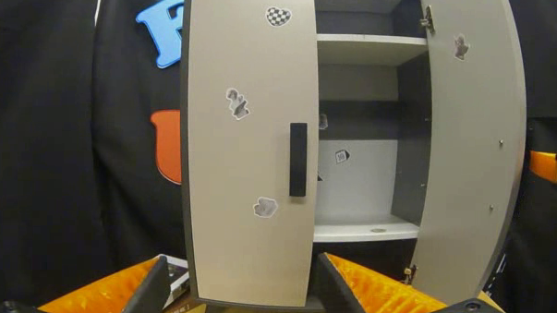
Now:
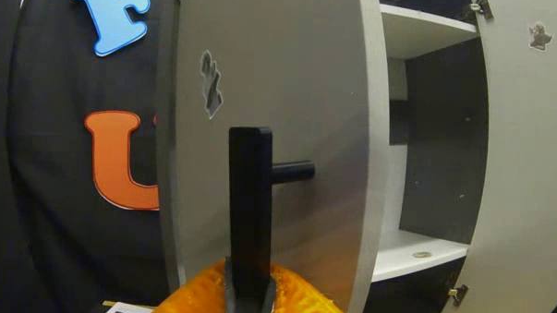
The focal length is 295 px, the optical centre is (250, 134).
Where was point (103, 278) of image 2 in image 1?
[156, 238]
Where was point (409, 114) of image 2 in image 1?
[398, 113]
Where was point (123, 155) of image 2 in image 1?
[177, 144]
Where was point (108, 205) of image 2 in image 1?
[166, 182]
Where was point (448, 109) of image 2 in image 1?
[415, 111]
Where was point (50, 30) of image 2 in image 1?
[120, 47]
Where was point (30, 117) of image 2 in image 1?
[109, 115]
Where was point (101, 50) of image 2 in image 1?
[161, 63]
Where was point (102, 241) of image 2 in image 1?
[160, 208]
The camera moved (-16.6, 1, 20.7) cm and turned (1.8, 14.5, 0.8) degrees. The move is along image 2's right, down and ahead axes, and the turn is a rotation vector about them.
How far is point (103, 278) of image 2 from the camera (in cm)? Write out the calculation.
Same point in image 1: (156, 238)
Lens distortion: too large to triangulate
Depth: about 71.6 cm
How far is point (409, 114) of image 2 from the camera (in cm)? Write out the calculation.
Same point in image 1: (398, 113)
Lens distortion: too large to triangulate
Depth: about 62.2 cm
